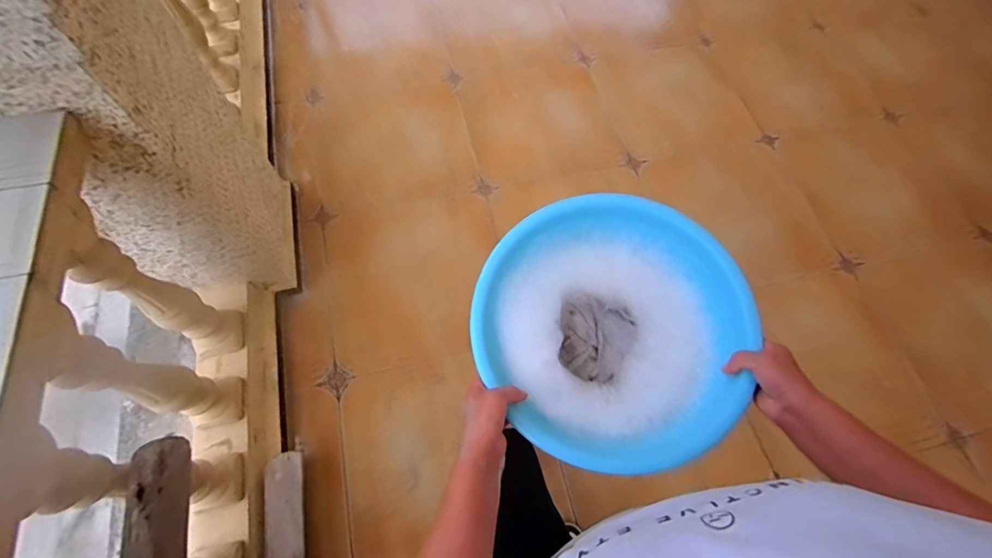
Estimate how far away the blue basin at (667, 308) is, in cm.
58.3
